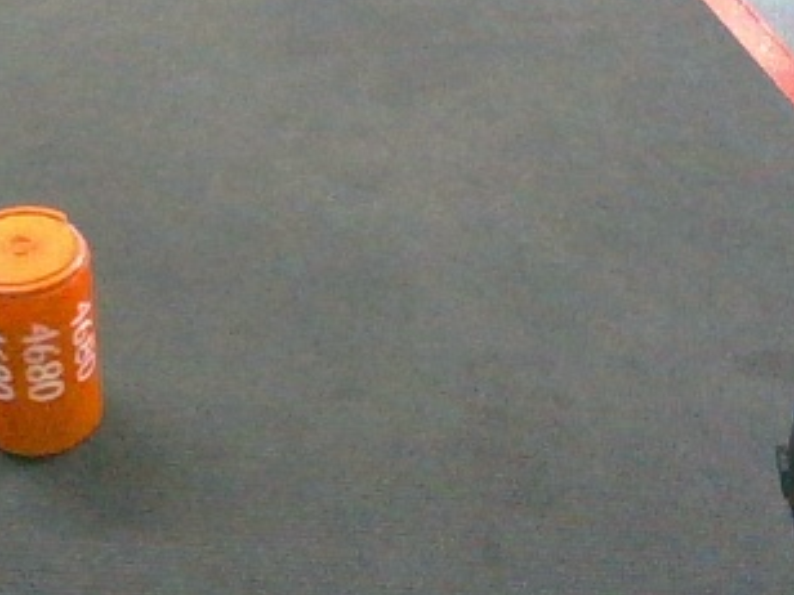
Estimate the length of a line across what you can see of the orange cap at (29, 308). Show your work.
Physical span ~ 9.2 cm
Edges: (10, 206), (58, 454)
Apparent span = sqrt((58 - 10)**2 + (454 - 206)**2) = 253 px
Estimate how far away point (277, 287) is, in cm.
46.4
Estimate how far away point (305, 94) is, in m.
0.63
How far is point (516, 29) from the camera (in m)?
0.72
